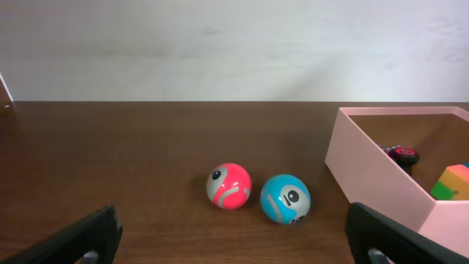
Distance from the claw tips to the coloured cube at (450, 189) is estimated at 35.9 cm.
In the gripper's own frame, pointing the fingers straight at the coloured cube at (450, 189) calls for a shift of 28.4 cm right and 13.2 cm down.
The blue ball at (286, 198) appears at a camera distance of 26.7 cm.
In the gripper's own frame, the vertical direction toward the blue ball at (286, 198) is down.
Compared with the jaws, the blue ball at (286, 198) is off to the right.
